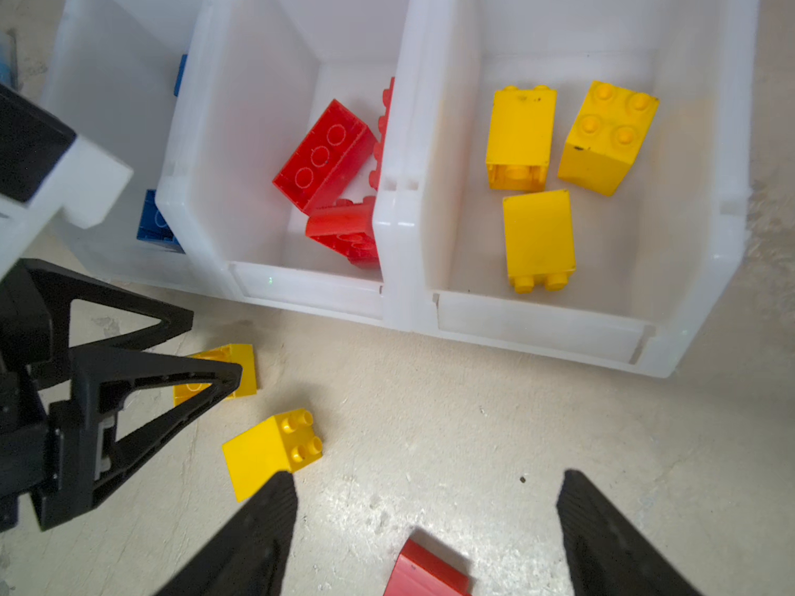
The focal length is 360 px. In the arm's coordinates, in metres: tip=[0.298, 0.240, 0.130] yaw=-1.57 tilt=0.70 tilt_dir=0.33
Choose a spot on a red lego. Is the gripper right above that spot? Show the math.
Red lego: at (427, 578)
Going straight down, the gripper lands at: (478, 426)
Offset right in the picture ≈ -0.028 m
Offset up in the picture ≈ -0.070 m
Picture right, in the arm's axes = (cos(yaw), sin(yaw)) = (cos(-1.57), sin(-1.57)) = (0.001, -1.000)
Picture up, in the arm's axes = (-sin(yaw), cos(yaw)) = (1.000, 0.001)
Move = offset right × picture right + offset up × picture up = -0.028 × (0.001, -1.000) + (-0.070) × (1.000, 0.001) = (-0.070, 0.028) m
Goal = tip + move = (0.298, 0.240) + (-0.070, 0.028) = (0.228, 0.268) m
Length of the move = √((-0.070)² + 0.028²) = 0.075 m
Lined up (within 0.02 m)? 0.075 ≥ 0.02, so no
